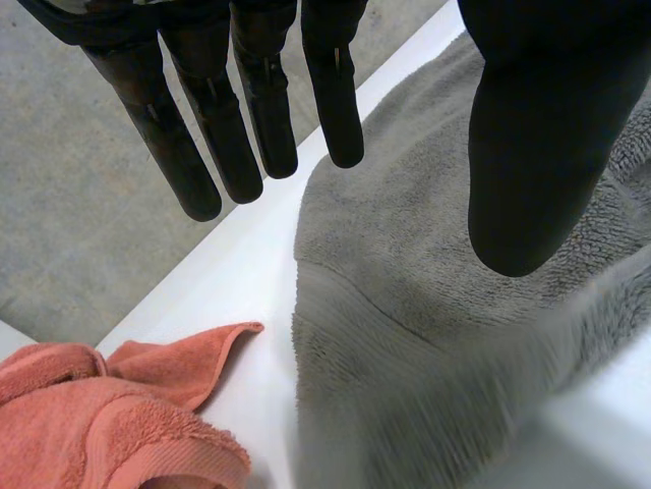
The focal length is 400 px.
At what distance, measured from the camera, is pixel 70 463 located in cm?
20.6

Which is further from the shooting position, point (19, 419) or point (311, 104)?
point (311, 104)

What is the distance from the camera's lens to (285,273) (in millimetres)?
374

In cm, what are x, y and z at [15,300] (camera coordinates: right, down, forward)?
(-46.3, 7.8, 58.9)

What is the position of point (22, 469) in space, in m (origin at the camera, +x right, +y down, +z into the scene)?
(-0.192, 0.140, 0.252)

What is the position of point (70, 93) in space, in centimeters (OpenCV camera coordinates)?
(-36.2, -21.9, 55.9)

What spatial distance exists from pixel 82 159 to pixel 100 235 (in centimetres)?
11.6

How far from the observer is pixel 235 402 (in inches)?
11.01

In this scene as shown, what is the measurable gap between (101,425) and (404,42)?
0.779m

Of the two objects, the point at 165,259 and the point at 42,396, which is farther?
the point at 165,259

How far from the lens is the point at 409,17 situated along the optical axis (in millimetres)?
745

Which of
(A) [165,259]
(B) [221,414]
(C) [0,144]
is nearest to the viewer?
(B) [221,414]

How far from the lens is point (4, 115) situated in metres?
0.535

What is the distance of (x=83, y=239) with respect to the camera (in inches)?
23.95

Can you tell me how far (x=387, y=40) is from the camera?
28.99 inches

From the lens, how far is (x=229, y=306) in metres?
0.403

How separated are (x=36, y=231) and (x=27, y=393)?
0.373 m

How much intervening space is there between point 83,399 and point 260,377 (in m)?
0.110

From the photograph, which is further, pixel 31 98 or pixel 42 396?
pixel 31 98

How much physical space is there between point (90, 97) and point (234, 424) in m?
0.531

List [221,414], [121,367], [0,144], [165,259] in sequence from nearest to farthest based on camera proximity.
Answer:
1. [221,414]
2. [121,367]
3. [0,144]
4. [165,259]

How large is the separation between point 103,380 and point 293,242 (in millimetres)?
212

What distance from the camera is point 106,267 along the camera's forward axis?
62.9cm
